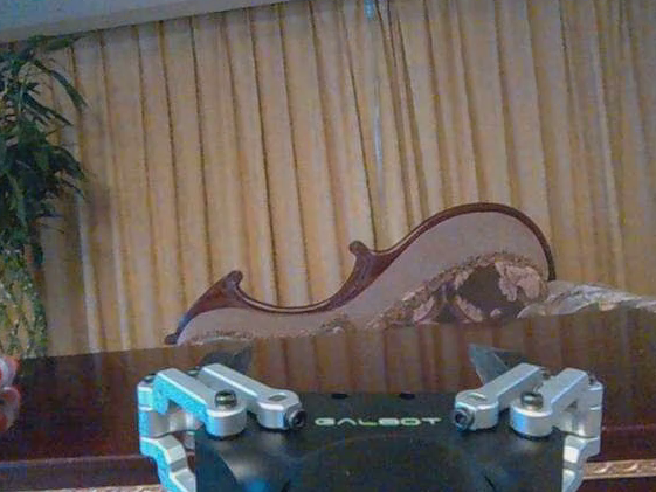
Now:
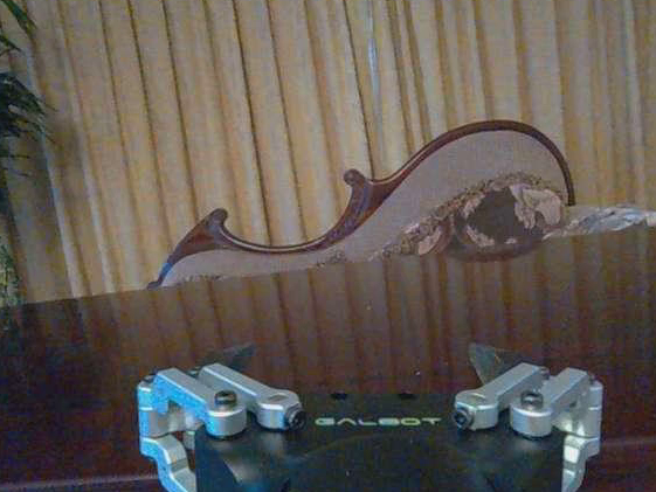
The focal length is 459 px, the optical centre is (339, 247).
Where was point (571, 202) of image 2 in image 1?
[551, 278]
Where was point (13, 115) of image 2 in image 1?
[59, 180]
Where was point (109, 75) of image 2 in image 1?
[143, 146]
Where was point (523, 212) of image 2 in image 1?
[506, 286]
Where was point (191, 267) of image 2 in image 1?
[207, 322]
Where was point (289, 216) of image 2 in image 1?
[297, 279]
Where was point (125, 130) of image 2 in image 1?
[153, 194]
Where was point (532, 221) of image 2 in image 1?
[514, 294]
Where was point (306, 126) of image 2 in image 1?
[317, 198]
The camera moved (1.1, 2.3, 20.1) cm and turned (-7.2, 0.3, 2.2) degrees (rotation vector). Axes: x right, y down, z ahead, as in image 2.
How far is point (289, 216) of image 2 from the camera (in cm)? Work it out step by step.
Same point in image 1: (297, 279)
Lens distortion: small
Corrected for the turn = (297, 279) rotated by (7.2, -0.3, -2.2) degrees = (295, 223)
Shift in y = 223 - 216 = 7 px, too small to triangulate
Depth ~ 234.6 cm
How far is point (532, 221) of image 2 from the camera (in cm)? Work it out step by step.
Same point in image 1: (514, 294)
Lens distortion: small
Corrected for the turn = (514, 294) rotated by (7.2, -0.3, -2.2) degrees = (511, 229)
Shift in x = 511 - 532 = -21 px
Pixels from centre = 511 - 339 = 172 px
Depth = (focal length * move right - pixels from centre * move ahead) / shift = (459 * 1.1 - 172 * 20.1) / (-21) = (504.9 - 3457.2) / (-21) = -2952.3 / (-21) = 140.6 cm
